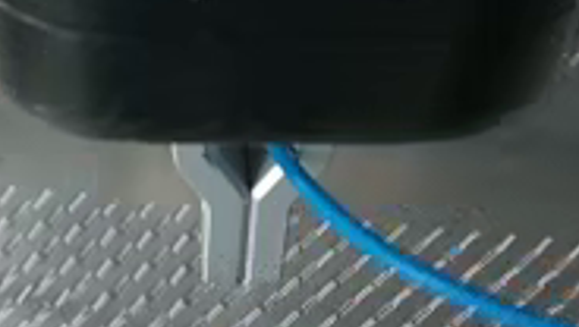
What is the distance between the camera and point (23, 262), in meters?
0.500 m.

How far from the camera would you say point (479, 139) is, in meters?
Close to 0.587 m.

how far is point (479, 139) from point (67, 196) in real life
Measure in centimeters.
I'd say 24.5 cm.

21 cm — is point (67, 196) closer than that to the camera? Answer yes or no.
No.

